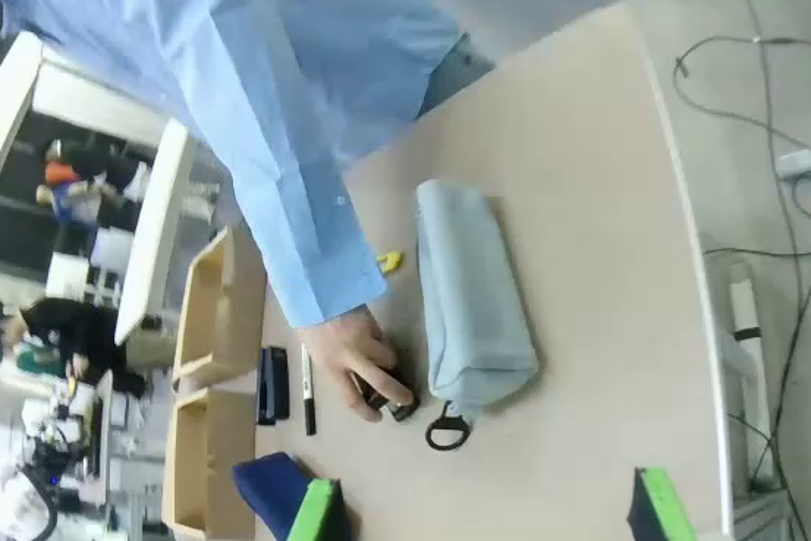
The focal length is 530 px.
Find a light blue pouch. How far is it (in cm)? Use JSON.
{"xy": [483, 358], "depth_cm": 40.1}
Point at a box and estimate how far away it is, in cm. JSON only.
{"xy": [213, 421], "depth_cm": 75.8}
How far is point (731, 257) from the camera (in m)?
1.076
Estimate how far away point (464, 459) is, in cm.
49.1
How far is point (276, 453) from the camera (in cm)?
69.2
